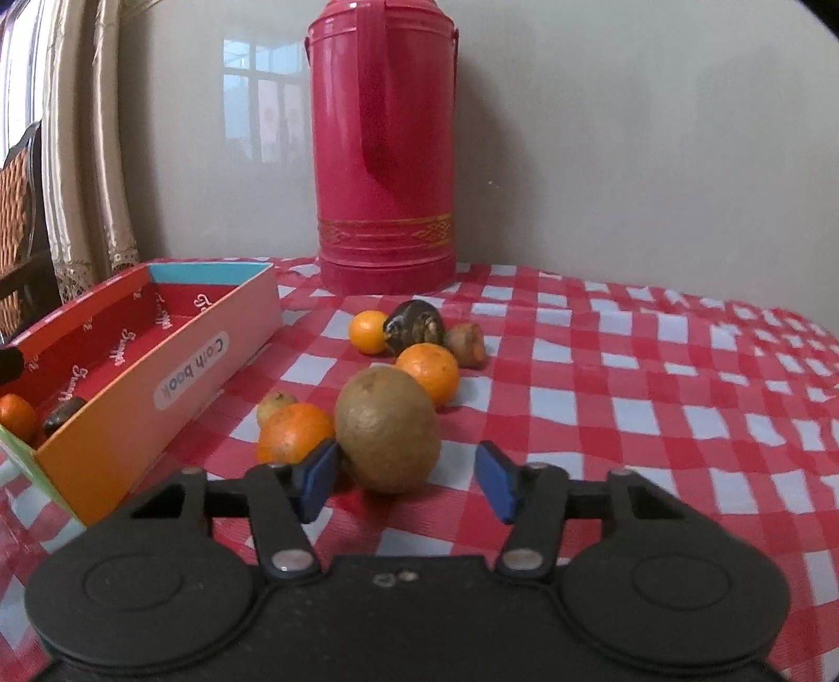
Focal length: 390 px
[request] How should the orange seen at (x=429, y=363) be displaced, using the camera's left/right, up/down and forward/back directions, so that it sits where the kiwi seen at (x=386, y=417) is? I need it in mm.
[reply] 20 mm left, then 20 mm down, then 66 mm back
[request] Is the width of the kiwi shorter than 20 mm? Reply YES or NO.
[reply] NO
